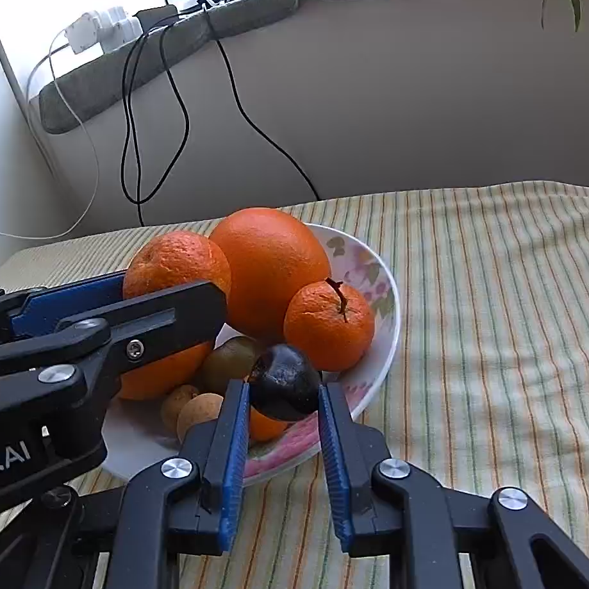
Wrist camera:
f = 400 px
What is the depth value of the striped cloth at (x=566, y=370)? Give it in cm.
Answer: Looks like 14.6 cm.
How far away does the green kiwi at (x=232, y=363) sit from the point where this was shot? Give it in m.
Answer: Its depth is about 0.172 m.
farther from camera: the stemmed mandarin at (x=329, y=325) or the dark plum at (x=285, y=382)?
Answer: The stemmed mandarin, it's more distant.
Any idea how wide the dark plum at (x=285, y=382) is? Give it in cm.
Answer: 2.2 cm wide.
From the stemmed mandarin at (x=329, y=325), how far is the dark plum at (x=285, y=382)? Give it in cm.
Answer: About 3.9 cm, straight-line.
